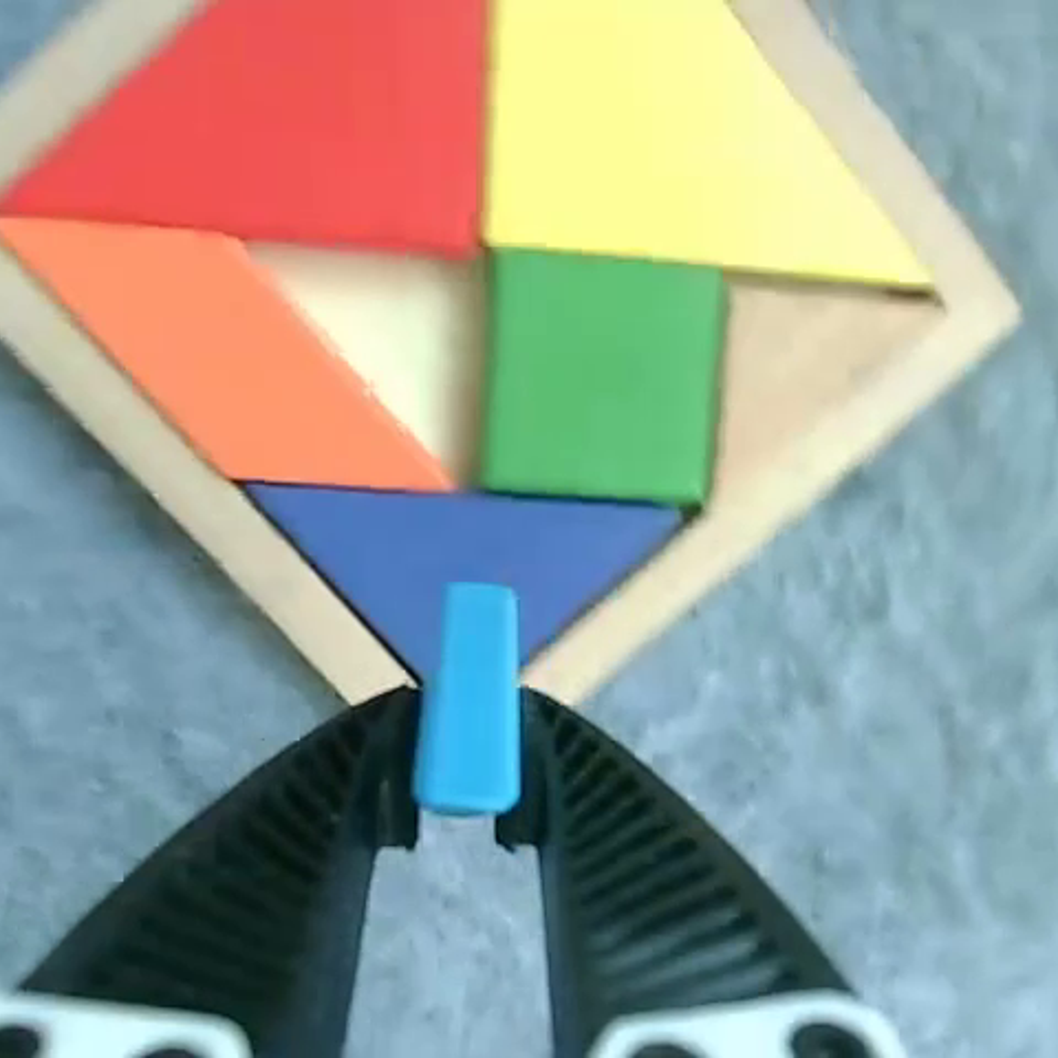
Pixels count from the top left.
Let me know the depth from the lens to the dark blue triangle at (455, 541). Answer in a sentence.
The dark blue triangle at (455, 541) appears at a camera distance of 15.3 centimetres.
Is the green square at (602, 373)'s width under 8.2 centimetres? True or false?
True.
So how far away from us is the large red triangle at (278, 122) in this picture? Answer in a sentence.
The large red triangle at (278, 122) has a depth from the camera of 14.0 centimetres.
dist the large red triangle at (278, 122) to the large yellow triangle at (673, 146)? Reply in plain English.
Straight-line distance, the large red triangle at (278, 122) to the large yellow triangle at (673, 146): 5.6 centimetres.
